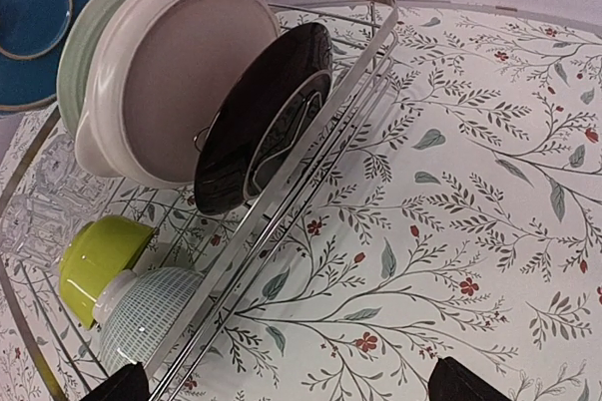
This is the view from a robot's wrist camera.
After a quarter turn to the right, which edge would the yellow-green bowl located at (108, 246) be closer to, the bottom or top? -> top
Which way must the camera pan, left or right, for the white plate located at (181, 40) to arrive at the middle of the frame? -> left
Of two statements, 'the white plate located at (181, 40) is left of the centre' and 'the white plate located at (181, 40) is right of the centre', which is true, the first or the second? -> the first
